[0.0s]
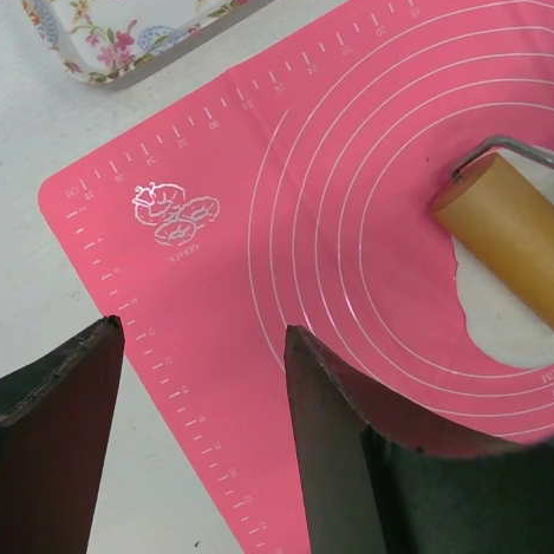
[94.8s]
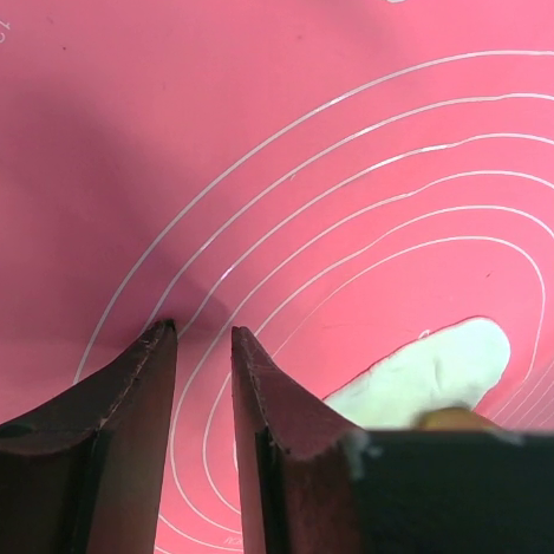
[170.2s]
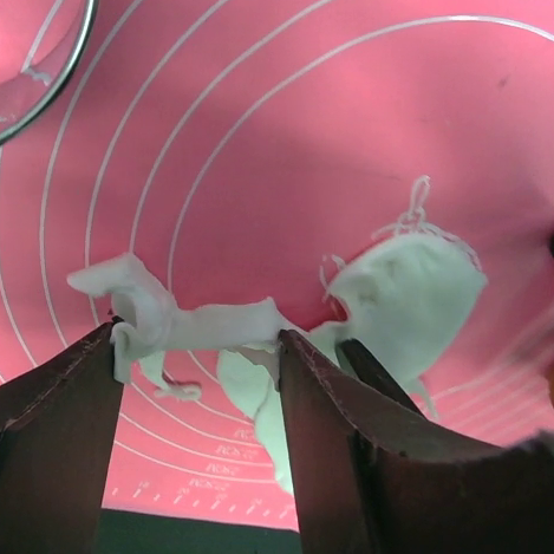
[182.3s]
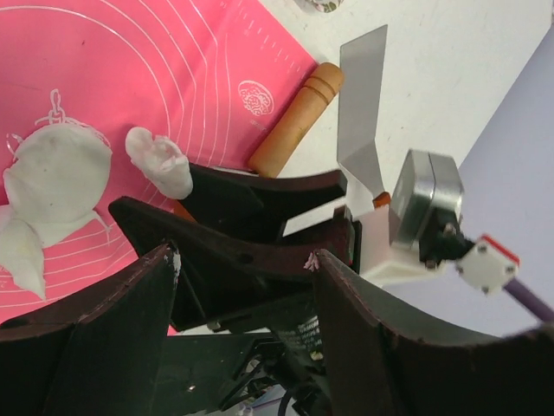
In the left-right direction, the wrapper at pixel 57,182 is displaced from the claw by 11.9 cm left.
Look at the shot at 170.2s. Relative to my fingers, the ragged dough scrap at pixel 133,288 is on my left.
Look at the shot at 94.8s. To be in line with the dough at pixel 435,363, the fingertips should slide 9.2 cm right.
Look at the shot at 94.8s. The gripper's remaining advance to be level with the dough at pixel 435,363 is 2.2 cm.
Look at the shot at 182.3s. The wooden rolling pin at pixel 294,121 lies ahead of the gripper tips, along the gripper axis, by 18.6 cm.
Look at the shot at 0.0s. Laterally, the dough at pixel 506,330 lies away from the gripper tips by 16.1 cm right.
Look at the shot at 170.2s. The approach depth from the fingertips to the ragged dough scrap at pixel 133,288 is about 0.6 cm.
